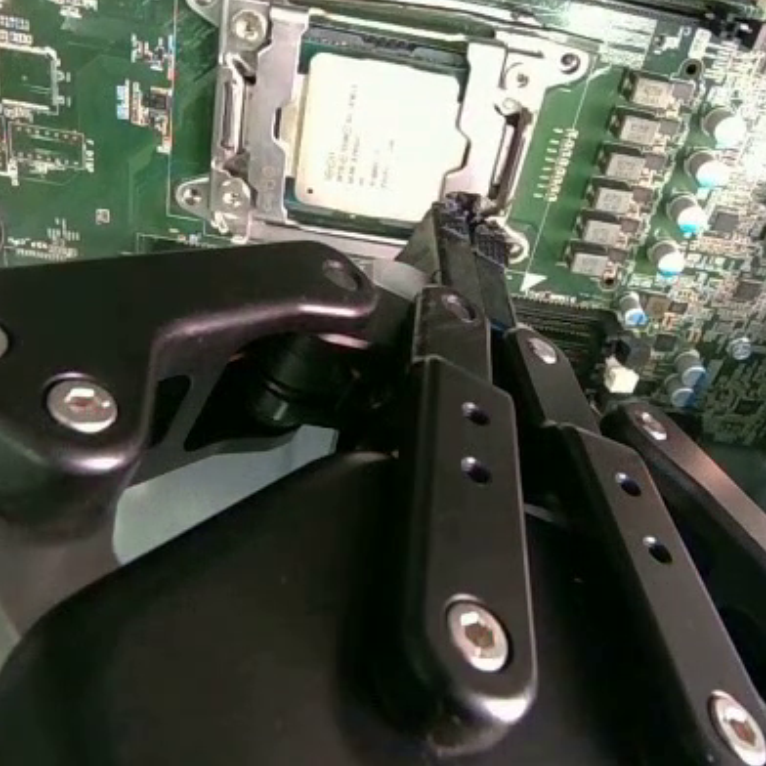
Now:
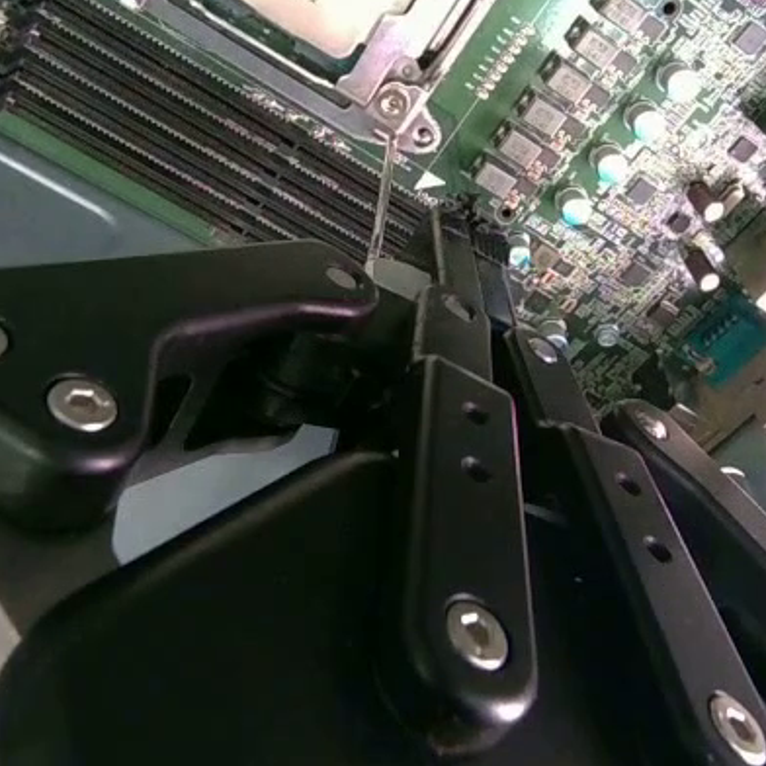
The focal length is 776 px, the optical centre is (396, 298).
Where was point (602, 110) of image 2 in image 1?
[663, 171]
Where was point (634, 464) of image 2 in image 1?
on the gripper
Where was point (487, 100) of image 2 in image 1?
[558, 200]
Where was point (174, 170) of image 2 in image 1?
hidden
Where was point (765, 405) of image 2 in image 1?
out of view
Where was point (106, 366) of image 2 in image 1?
on the gripper
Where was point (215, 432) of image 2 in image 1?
on the gripper
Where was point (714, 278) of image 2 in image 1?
out of view
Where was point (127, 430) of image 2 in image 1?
on the gripper
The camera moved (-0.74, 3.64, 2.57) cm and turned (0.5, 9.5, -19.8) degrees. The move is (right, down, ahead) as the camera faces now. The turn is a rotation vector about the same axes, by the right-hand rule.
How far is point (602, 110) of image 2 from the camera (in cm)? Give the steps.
In image 1: (663, 171)
Lens distortion: small
Corrected for the turn = (663, 171) rotated by (-0.5, -9.5, 19.8) degrees = (552, 255)
Shift in y = 255 - 110 = 145 px
Pixels from centre = 255 - 298 = -43 px
Depth = (focal length * move down - pixels from centre * move ahead) / shift = (776 * 3.64 - (-43) * 2.57) / 145 = (2824.64 - (-110.51)) / 145 = 2935.15 / 145 = 20.2 cm
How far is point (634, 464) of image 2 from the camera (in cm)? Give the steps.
In image 1: it moves with the camera, so can't triangulate
Depth: about 10.0 cm
